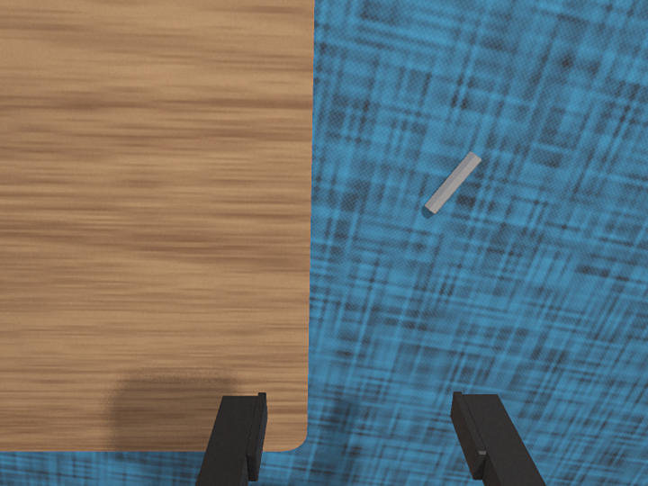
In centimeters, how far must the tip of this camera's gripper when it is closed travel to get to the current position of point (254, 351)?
11.5

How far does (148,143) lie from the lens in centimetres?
18.9

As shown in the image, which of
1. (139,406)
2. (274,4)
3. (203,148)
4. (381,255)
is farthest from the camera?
(139,406)

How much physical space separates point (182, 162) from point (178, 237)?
3.6cm

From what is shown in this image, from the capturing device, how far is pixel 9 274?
21.1 centimetres

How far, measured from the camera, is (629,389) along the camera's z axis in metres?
0.249

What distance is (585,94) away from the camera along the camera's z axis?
18.6 centimetres

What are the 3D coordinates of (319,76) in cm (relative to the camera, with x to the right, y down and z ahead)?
(-0.2, -6.9, 18.1)

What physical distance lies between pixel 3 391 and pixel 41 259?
88mm

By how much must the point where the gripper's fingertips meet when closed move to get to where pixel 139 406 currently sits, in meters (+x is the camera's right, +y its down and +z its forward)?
(-0.113, 0.044, 0.117)

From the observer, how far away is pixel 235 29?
0.173 metres

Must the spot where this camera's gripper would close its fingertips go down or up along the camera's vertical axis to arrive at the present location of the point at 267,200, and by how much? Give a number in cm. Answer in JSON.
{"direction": "up", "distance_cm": 6.7}

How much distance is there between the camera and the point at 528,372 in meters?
0.243

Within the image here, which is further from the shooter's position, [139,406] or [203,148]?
[139,406]

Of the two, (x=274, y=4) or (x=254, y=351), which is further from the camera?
(x=254, y=351)

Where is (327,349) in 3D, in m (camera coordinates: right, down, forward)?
(0.002, 0.057, 0.233)

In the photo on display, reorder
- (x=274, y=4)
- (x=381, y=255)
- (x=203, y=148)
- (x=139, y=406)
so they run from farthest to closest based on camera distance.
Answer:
(x=139, y=406), (x=381, y=255), (x=203, y=148), (x=274, y=4)

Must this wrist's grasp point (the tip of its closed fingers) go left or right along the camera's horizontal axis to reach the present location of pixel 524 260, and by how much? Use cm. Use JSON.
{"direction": "right", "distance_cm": 8.9}

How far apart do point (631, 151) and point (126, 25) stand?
0.728 feet

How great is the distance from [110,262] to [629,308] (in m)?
0.265

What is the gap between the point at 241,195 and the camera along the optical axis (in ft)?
0.653

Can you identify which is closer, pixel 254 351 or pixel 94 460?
pixel 254 351

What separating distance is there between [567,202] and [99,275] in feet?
0.744

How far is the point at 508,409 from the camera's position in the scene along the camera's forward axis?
25.2 cm

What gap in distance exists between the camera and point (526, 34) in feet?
0.580

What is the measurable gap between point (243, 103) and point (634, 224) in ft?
0.630

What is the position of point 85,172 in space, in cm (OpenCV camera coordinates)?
(-10.6, -3.1, 19.3)
